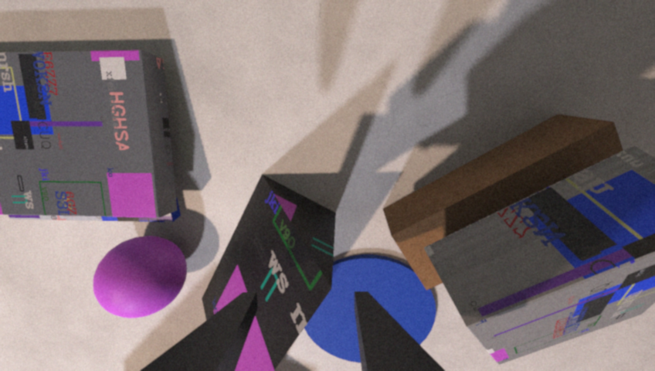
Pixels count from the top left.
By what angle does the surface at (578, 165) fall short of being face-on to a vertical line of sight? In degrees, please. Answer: Roughly 0°
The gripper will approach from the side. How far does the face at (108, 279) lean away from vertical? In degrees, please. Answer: Roughly 55°
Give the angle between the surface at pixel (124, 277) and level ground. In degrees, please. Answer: Roughly 37°
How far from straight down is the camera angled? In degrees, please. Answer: Roughly 20°
